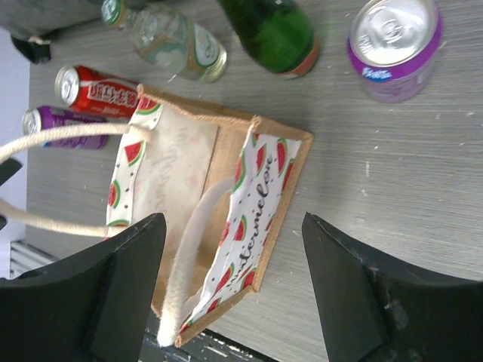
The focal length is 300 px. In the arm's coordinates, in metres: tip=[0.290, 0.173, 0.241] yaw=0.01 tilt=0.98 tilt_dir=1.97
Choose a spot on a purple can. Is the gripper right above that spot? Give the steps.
Purple can: at (392, 45)
Going straight down, the gripper lands at: (331, 200)
Offset right in the image ≈ 0.069 m
Offset up in the image ≈ 0.117 m
Image right, in the arm's axes = (cos(yaw), sin(yaw)) = (cos(0.01), sin(0.01)) = (1.000, 0.010)
Image up, in the arm's axes = (-sin(yaw), cos(yaw)) = (-0.010, 1.000)
Move = offset right × image right + offset up × image up = 0.069 × (1.000, 0.010) + 0.117 × (-0.010, 1.000) = (0.068, 0.118) m
New position = tip + move = (0.290, 0.173) + (0.068, 0.118) = (0.358, 0.291) m
Length of the move = √(0.068² + 0.118²) = 0.136 m
Lined up (within 0.02 m)? 0.136 ≥ 0.02, so no
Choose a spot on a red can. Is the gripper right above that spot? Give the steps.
Red can: at (95, 90)
Going straight down, the gripper lands at: (331, 200)
Offset right in the image ≈ -0.292 m
Offset up in the image ≈ 0.149 m
Image right, in the arm's axes = (cos(yaw), sin(yaw)) = (cos(0.01), sin(0.01)) = (1.000, 0.010)
Image up, in the arm's axes = (-sin(yaw), cos(yaw)) = (-0.010, 1.000)
Move = offset right × image right + offset up × image up = -0.292 × (1.000, 0.010) + 0.149 × (-0.010, 1.000) = (-0.293, 0.146) m
New position = tip + move = (0.290, 0.173) + (-0.293, 0.146) = (-0.003, 0.319) m
Length of the move = √((-0.293)² + 0.146²) = 0.327 m
Lined up (within 0.02 m)? 0.327 ≥ 0.02, so no
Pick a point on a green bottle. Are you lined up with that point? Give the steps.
Green bottle: at (275, 30)
Going straight down, the gripper lands at: (331, 200)
Offset right in the image ≈ -0.023 m
Offset up in the image ≈ 0.155 m
Image right, in the arm's axes = (cos(yaw), sin(yaw)) = (cos(0.01), sin(0.01)) = (1.000, 0.010)
Image up, in the arm's axes = (-sin(yaw), cos(yaw)) = (-0.010, 1.000)
Move = offset right × image right + offset up × image up = -0.023 × (1.000, 0.010) + 0.155 × (-0.010, 1.000) = (-0.025, 0.155) m
New position = tip + move = (0.290, 0.173) + (-0.025, 0.155) = (0.265, 0.328) m
Length of the move = √((-0.025)² + 0.155²) = 0.157 m
Lined up (within 0.02 m)? 0.157 ≥ 0.02, so no
